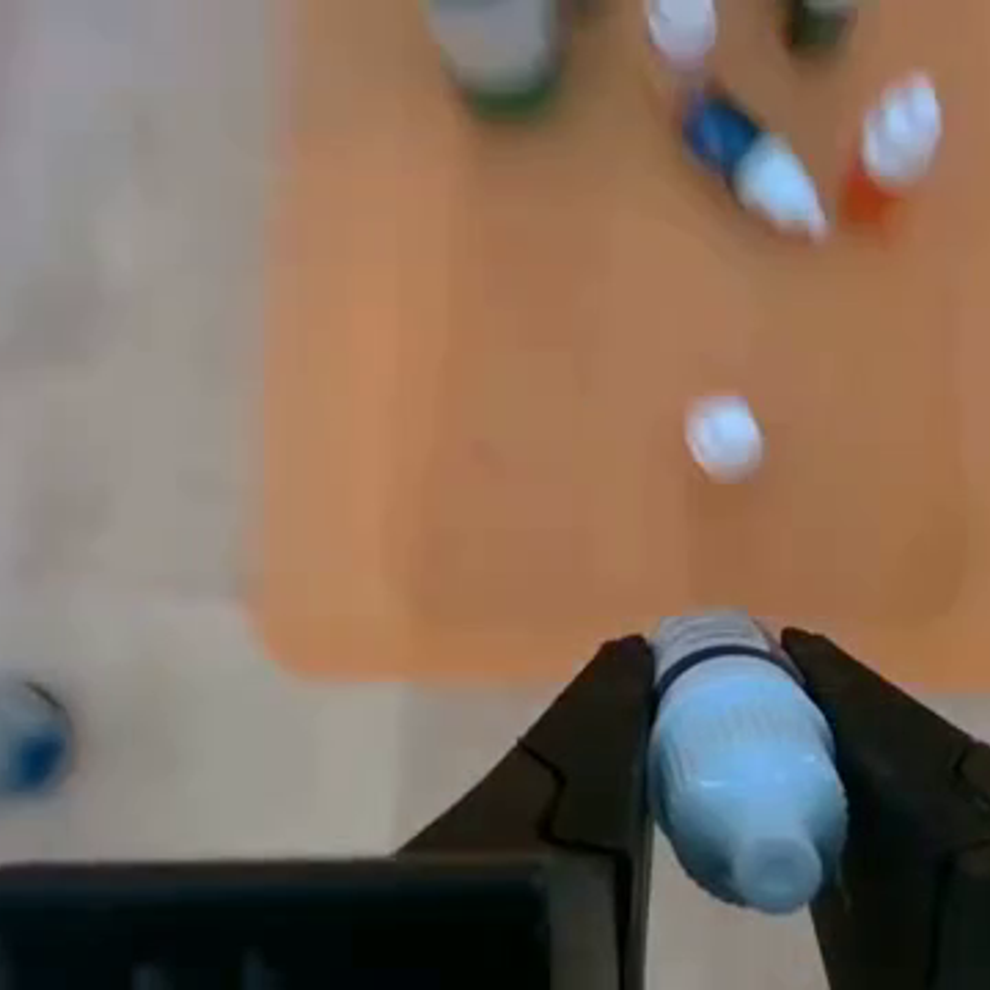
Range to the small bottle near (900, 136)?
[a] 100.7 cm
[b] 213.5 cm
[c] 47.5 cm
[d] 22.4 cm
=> [d]
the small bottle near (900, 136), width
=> 1.8 cm
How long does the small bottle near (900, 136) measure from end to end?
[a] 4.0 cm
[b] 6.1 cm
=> [a]
